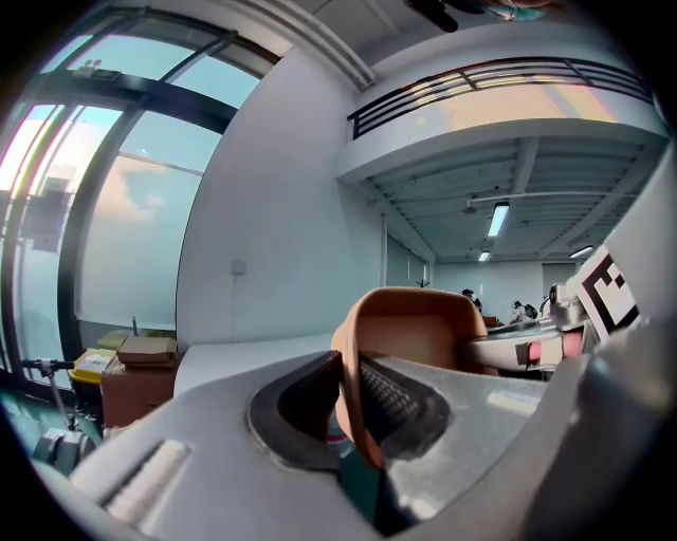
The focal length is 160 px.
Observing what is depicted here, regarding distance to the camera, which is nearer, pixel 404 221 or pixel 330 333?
pixel 330 333

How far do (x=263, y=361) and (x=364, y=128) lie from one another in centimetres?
263.3

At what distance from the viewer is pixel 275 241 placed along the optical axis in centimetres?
113.7

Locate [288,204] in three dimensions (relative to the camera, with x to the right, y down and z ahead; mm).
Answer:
(-419, -555, 1206)

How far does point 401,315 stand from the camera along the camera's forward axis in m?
0.149

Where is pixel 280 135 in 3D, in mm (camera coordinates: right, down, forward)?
(-518, -1205, 1099)

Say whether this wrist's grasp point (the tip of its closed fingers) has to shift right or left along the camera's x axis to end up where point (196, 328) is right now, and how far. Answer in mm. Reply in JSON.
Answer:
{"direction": "left", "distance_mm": 850}

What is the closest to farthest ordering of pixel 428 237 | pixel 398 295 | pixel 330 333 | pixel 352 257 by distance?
pixel 398 295, pixel 330 333, pixel 352 257, pixel 428 237

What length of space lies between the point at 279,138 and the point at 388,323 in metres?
1.642

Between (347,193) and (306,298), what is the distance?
1.286 metres

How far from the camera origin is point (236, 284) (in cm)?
93.0

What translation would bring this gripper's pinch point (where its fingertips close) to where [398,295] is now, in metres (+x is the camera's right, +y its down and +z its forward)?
(0.043, -0.033, 0.024)

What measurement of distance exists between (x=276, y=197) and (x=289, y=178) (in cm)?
23.2

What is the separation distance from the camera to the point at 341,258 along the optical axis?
167.3cm

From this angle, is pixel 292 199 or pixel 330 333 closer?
pixel 292 199

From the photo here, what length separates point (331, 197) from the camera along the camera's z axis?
157.1 cm

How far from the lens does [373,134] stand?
1306mm

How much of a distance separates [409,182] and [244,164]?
6.113ft

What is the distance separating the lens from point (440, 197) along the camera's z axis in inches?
78.58

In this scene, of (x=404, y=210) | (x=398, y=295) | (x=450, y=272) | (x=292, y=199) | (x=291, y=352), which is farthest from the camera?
(x=450, y=272)

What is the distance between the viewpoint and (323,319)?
1.481 m

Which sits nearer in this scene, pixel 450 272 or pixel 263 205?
pixel 263 205

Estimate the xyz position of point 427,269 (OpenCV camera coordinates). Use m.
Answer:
(2.634, -0.073, 4.415)

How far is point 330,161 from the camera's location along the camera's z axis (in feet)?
5.084

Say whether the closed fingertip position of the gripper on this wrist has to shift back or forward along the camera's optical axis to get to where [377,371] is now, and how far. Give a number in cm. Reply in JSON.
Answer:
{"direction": "back", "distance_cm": 3.2}

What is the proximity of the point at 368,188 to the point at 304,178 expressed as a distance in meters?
0.939

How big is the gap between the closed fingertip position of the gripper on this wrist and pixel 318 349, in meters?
1.002
